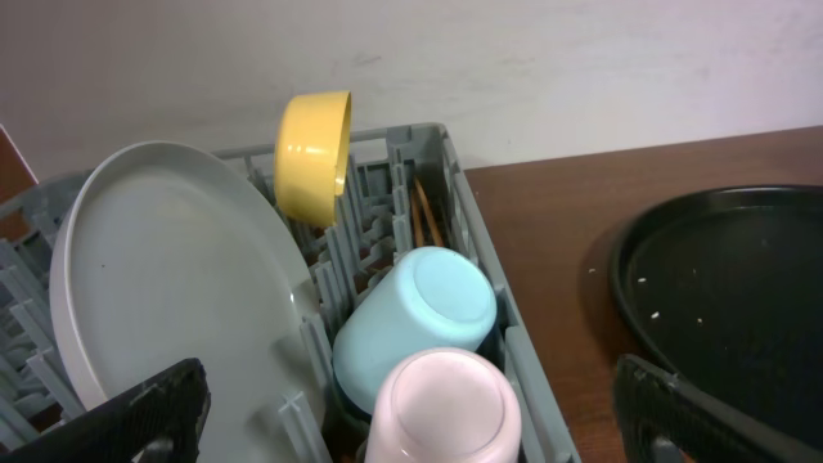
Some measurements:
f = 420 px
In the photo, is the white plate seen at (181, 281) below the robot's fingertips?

No.

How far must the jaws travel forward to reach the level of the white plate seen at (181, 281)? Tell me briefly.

115 millimetres forward.

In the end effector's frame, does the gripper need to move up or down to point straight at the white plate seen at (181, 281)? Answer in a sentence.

Go down.

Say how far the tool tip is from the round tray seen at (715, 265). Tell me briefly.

Something like 377 millimetres.

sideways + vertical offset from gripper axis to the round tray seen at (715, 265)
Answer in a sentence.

Go 266 millimetres right and 113 millimetres down.

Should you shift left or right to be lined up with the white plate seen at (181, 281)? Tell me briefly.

Left.

